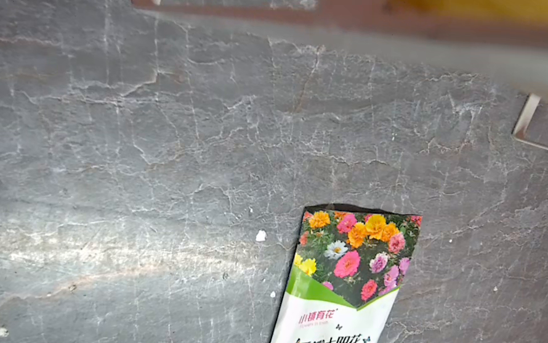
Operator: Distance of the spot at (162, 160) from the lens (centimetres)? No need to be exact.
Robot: The spot at (162, 160) sits about 21 centimetres away.
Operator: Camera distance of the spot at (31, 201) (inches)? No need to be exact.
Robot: About 7 inches from the camera.
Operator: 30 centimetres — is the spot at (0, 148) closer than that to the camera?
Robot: yes
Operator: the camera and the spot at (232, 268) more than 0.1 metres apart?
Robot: yes
